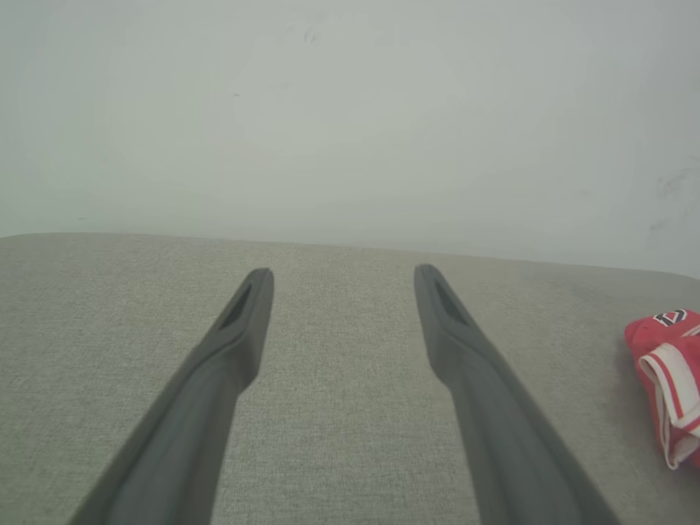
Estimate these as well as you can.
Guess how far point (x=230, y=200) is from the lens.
about 61.9 cm

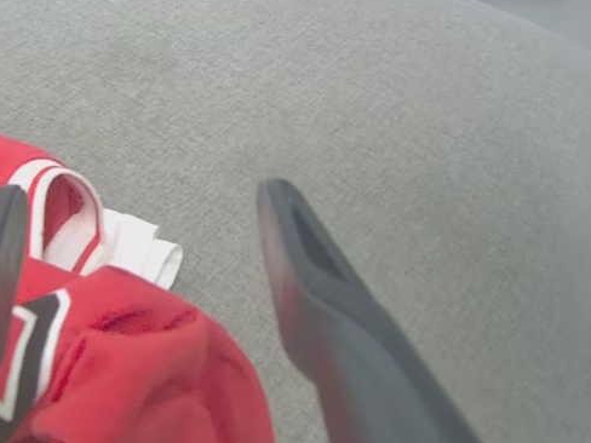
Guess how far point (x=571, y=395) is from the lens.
about 27.9 cm

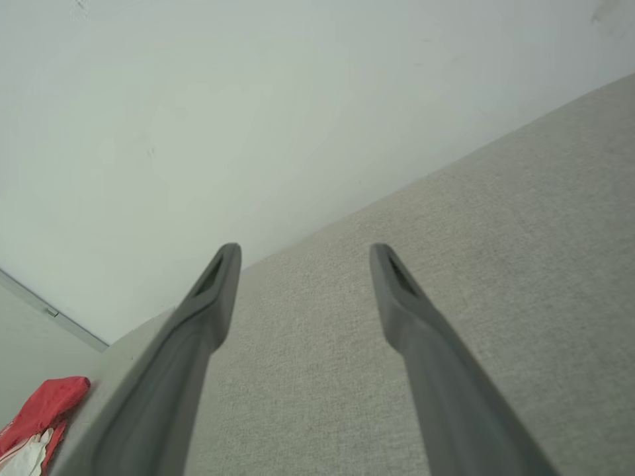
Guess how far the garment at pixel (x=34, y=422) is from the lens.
about 45.1 cm

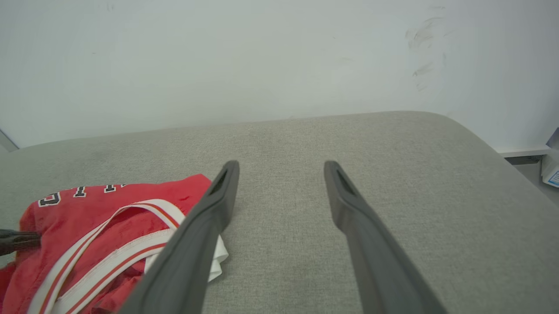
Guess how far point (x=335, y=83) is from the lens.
about 57.2 cm

